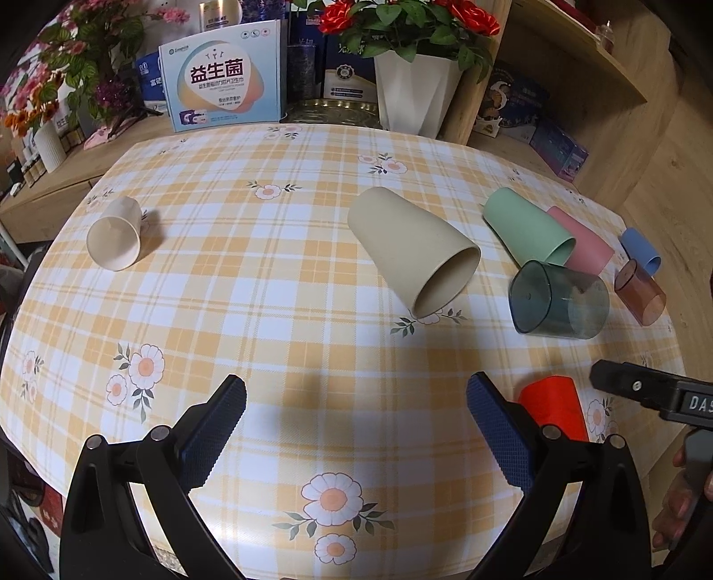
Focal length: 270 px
Straight-line distance, the yellow plaid floral cloth @ <268, 312> to point <391, 292>: 10.5 cm.
The range from the camera to the yellow plaid floral cloth @ <268, 312> is 21.2 cm.
The range from the camera to the white flower pot @ <417, 96> is 37.6 cm.
Measured point to point, point <288, 384> and the white flower pot @ <417, 96> are 47.8 cm apart.
Of point <288, 384> and point <391, 292>, the one in front from the camera's view is point <288, 384>.
The vector from point <540, 160> to point <365, 332> has a length of 76.2 cm.
Of point <540, 160> and point <243, 112>, the more distant from the viewpoint is point <540, 160>.
